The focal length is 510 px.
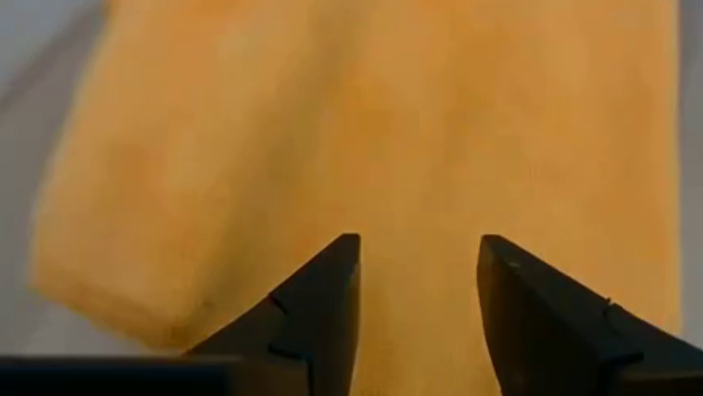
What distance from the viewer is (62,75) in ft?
0.483

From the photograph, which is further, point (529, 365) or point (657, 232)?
point (657, 232)

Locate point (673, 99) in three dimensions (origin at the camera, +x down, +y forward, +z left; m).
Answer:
(-0.034, 0.169, -0.111)

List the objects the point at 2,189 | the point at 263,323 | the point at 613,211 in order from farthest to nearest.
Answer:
the point at 613,211
the point at 2,189
the point at 263,323

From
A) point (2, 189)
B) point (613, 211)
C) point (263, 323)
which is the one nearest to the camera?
point (263, 323)

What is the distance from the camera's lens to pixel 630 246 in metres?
0.150

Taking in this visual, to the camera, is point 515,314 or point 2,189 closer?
point 515,314

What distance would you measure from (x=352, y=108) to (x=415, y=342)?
0.070 metres

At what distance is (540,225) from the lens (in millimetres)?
149

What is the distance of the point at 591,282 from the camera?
145 millimetres

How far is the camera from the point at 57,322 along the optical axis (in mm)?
125

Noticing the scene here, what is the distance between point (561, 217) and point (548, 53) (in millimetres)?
58

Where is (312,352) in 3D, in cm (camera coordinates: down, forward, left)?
(1.8, 6.1, 0.4)

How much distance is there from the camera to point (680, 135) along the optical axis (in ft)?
0.550

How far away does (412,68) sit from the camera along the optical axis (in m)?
0.162

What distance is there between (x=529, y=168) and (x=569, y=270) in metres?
0.032

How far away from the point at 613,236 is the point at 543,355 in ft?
0.307

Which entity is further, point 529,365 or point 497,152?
point 497,152

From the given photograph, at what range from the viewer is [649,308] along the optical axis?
0.144 metres

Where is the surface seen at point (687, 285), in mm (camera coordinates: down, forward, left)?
(26, 150, -101)

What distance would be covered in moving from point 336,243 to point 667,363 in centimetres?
5.8

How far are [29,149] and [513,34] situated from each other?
150mm

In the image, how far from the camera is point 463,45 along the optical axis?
0.166m
